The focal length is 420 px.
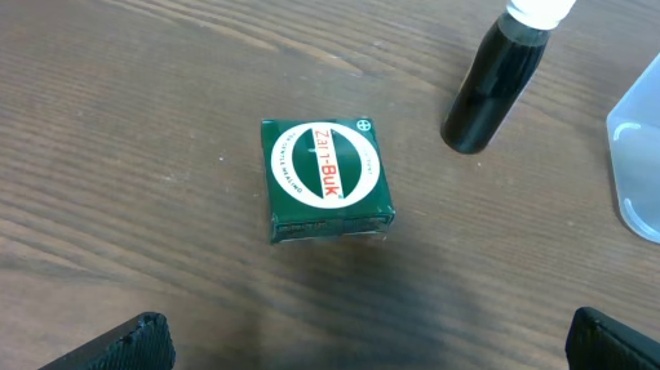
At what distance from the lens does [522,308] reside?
212 mm

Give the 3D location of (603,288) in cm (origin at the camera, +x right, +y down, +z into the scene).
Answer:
(15.3, 5.8, 22.3)

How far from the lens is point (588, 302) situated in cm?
21.8

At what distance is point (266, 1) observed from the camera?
0.33 m

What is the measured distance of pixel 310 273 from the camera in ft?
0.69

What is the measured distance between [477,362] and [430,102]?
172mm

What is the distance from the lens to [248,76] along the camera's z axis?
28.3 centimetres

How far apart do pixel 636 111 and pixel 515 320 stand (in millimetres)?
159

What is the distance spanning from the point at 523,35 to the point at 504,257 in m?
0.12

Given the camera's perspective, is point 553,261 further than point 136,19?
No

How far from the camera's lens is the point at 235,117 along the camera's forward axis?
0.861 feet

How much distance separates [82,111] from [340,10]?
200 millimetres

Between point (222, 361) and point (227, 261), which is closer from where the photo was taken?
point (222, 361)

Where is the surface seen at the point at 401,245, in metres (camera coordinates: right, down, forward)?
(0.039, 0.033, 0.225)

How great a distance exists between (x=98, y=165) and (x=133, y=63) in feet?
0.27

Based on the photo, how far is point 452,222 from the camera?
0.778 ft

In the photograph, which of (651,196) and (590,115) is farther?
(590,115)

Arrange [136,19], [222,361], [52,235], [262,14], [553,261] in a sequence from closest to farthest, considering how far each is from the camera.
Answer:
[222,361], [52,235], [553,261], [136,19], [262,14]

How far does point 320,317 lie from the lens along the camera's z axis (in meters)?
0.20

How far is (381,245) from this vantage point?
224mm

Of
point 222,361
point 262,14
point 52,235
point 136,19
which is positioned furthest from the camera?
point 262,14

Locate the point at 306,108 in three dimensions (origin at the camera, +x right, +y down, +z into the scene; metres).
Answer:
(-0.015, -0.049, 0.273)

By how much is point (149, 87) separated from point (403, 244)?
18.4 centimetres
